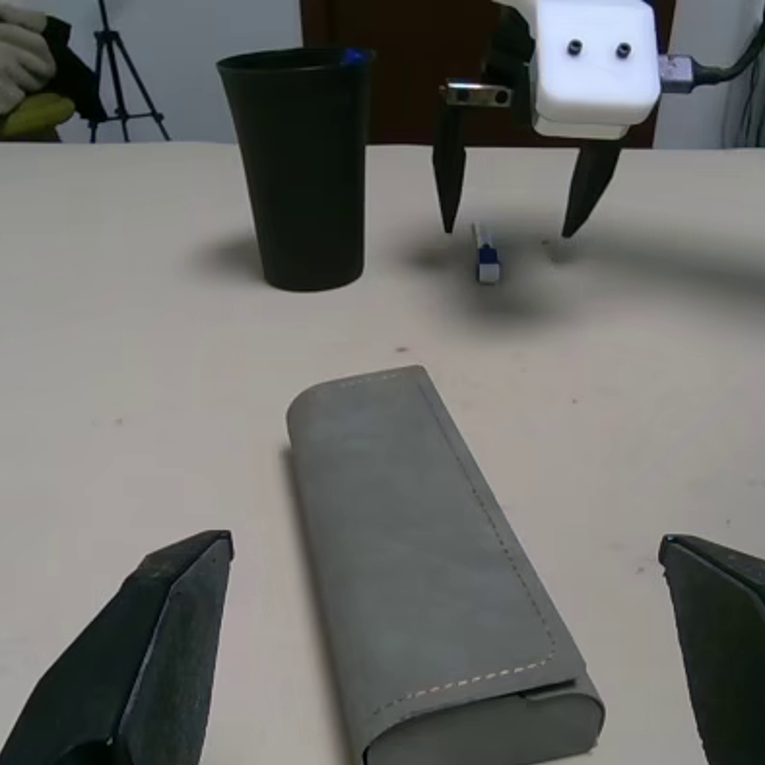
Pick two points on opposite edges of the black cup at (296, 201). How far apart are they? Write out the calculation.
Actual size ≈ 13.2 cm
Opposite edges: (296, 49), (296, 290)
Size in the image = 290 - 49 = 241 px
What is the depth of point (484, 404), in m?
0.319
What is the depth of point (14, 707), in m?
0.204
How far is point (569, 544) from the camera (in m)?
0.245
